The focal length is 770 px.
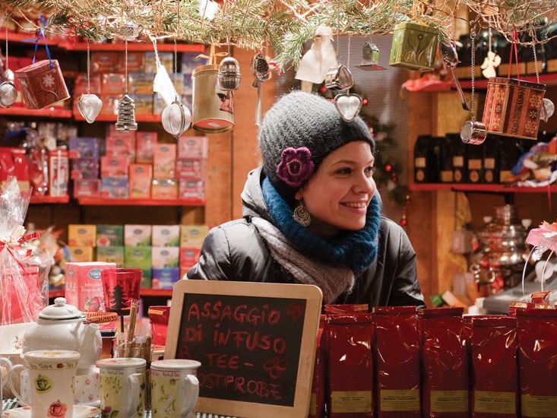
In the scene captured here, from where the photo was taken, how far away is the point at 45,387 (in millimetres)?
1242

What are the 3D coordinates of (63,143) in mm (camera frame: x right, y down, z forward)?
(-1246, -381, 4394)

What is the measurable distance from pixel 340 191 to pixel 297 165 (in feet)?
0.45

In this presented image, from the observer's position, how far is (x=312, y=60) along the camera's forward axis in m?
1.61

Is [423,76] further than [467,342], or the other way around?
[423,76]

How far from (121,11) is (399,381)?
1.04 metres

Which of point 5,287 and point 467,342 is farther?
point 5,287

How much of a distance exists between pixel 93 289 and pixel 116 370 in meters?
0.62

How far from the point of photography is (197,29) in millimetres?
1901

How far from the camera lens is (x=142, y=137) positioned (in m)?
4.37

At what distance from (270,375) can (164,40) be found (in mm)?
3561

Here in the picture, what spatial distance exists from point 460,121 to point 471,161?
0.41 metres

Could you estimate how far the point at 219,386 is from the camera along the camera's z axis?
1.38 metres

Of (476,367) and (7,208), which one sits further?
(7,208)

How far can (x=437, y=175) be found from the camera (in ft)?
14.8

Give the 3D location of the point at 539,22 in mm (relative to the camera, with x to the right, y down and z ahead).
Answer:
(585, -418, 1751)

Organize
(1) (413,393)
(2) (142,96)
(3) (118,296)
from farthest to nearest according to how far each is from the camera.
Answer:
(2) (142,96) > (3) (118,296) > (1) (413,393)

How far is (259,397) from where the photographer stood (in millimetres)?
1349

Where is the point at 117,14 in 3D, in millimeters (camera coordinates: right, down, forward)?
(-380, -458, 1793)

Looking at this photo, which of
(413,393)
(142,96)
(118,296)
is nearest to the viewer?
(413,393)

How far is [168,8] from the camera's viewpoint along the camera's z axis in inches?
72.4

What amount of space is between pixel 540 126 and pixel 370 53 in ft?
11.1

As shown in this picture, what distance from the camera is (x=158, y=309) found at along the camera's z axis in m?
1.61
